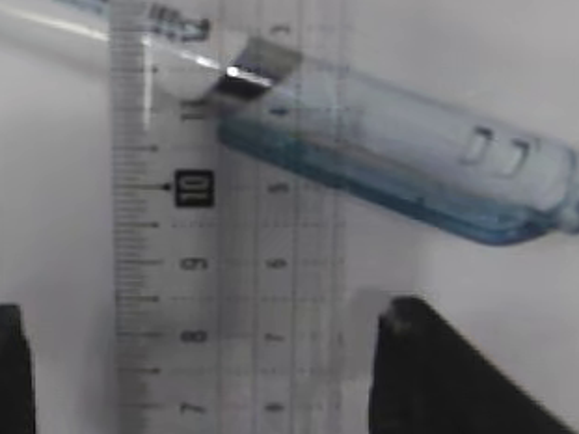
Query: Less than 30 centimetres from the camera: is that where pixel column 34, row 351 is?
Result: yes
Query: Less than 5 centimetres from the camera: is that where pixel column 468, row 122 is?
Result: no
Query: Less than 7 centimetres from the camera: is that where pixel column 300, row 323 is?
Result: no
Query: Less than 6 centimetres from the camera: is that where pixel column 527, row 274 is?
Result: no
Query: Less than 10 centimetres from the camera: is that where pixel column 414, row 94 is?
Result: no
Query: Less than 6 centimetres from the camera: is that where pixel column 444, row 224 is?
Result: no
